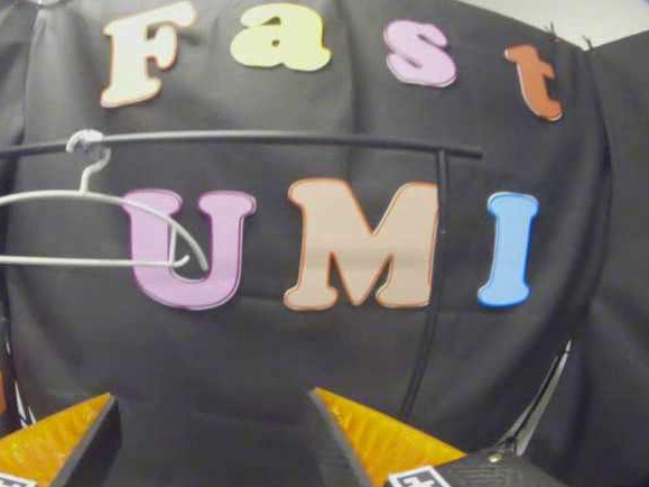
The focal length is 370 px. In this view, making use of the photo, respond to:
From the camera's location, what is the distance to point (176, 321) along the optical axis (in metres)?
0.75

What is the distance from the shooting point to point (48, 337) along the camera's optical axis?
27.78 inches

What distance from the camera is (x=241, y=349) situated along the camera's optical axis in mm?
774

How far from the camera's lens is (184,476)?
759 millimetres

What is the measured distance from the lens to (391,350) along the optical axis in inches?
31.91

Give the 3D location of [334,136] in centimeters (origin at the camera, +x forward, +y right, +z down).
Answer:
(43.1, 1.9, -14.9)

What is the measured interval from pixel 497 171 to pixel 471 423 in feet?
2.45

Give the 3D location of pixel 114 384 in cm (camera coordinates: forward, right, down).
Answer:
(73.3, -50.9, 41.8)

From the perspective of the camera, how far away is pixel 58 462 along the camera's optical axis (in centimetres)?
7.8

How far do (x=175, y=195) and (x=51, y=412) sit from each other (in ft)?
2.68

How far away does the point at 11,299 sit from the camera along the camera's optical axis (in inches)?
27.11

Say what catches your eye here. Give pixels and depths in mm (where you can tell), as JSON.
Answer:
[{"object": "black upright post", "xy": [436, 286], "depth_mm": 490}, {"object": "larger hanger", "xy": [67, 226]}, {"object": "rail", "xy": [209, 137], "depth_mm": 408}]

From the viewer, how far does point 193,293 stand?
754mm

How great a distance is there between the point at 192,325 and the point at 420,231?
1.865ft

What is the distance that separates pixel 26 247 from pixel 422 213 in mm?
984
